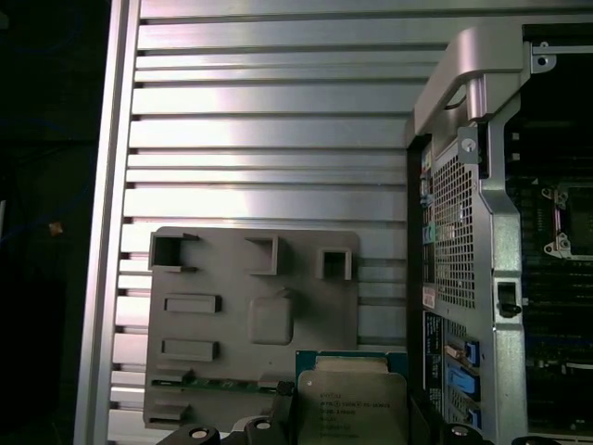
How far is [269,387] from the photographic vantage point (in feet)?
1.14

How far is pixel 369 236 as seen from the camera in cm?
38.1

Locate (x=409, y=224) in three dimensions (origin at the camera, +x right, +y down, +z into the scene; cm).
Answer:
(11.2, -0.3, 36.2)

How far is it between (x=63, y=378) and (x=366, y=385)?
1443mm

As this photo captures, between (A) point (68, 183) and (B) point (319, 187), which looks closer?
(B) point (319, 187)

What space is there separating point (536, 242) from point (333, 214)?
0.20 m

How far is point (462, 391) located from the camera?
0.24m

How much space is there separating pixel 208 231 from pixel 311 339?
0.511 ft

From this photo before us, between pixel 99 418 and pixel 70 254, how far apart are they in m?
1.06

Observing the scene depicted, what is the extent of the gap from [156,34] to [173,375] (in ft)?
1.25

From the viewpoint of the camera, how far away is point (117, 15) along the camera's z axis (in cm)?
43.2

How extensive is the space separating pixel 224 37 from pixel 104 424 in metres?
0.44

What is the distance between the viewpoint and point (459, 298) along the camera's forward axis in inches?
10.19

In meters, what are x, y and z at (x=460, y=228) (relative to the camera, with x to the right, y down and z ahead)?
(0.117, 0.000, 0.257)

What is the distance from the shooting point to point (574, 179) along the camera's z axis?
0.35 m

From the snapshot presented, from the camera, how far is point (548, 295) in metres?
0.34

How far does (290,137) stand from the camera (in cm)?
39.8

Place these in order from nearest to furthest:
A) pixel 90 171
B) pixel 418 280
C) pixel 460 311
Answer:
pixel 460 311 < pixel 418 280 < pixel 90 171

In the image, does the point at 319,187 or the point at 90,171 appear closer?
the point at 319,187

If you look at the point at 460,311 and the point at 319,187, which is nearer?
the point at 460,311

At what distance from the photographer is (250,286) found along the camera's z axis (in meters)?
0.38

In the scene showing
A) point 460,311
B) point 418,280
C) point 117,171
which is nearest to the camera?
point 460,311

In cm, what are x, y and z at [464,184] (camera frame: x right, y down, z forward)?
(11.7, -3.0, 25.1)
